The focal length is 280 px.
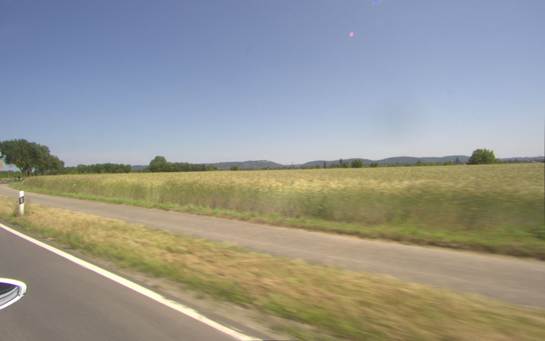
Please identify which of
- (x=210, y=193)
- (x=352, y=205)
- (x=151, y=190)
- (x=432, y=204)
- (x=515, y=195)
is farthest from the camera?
(x=151, y=190)

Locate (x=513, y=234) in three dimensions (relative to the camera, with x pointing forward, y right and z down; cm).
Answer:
(620, 535, 125)

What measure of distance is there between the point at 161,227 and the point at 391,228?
253 inches

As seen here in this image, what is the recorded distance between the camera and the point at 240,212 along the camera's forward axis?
11794 millimetres

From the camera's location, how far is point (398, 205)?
8507 millimetres

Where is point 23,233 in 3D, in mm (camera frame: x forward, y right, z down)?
(7325, -6567, 1457)

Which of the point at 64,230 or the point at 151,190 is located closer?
the point at 64,230

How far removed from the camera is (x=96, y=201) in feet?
55.7

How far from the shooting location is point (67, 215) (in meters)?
10.1

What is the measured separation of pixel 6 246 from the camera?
595cm

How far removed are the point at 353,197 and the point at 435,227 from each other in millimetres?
2969

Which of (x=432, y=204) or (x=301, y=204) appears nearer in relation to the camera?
(x=432, y=204)

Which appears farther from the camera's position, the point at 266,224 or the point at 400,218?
the point at 266,224

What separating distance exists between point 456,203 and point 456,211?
0.99 ft

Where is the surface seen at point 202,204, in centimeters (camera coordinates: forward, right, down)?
(1424, -358, 143)

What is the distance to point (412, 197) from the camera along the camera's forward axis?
8.64 metres

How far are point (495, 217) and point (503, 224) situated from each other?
31 centimetres

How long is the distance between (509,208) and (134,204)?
49.9ft

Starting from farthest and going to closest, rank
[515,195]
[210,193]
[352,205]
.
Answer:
[210,193] → [352,205] → [515,195]

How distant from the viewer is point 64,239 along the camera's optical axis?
6586mm

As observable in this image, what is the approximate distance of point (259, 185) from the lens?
1206cm

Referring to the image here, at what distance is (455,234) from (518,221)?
1855mm

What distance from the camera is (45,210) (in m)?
11.8
